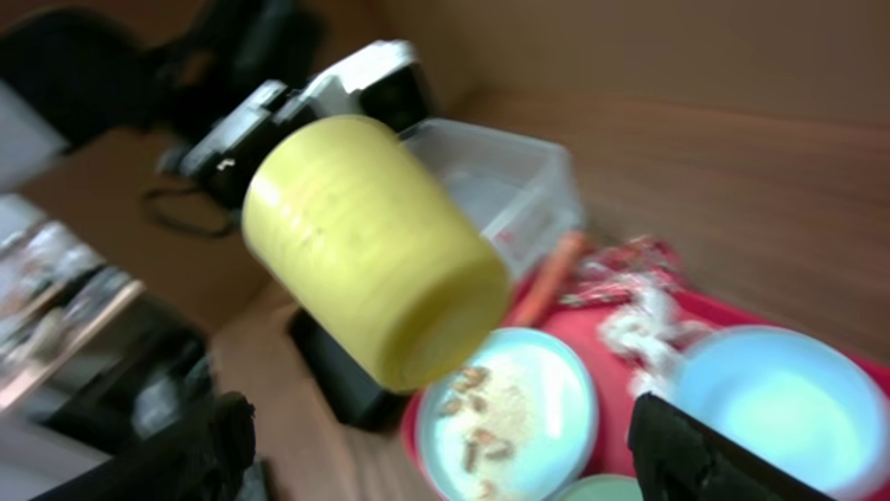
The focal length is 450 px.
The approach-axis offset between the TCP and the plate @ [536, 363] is 30.1cm.
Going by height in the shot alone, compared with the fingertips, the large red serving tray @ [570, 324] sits higher.
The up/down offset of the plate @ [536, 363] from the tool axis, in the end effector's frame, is 22.8cm down.
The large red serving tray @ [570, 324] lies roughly 41.1cm from the fingertips.
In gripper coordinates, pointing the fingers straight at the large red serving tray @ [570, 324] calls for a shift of 13.6cm to the right and 20.1cm down.
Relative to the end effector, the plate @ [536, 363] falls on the right.
